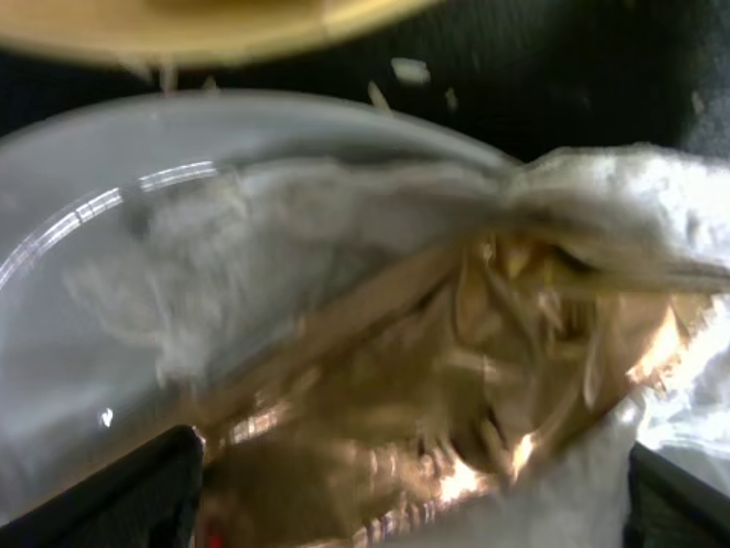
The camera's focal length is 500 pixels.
Input: What's the distance to pixel <549, 506> from the camera position, in millimeters? A rough figure will do. Write numbers in words.
Output: eighty-five millimetres
Input: What's the spatial distance between pixel <549, 506> and pixel <586, 104>, in millimeters? A rough figure will do. Write numbers in words.
Output: seventy millimetres
Input: Could you check if pixel <160, 212> is closer to the camera than 130 millimetres?
Output: yes
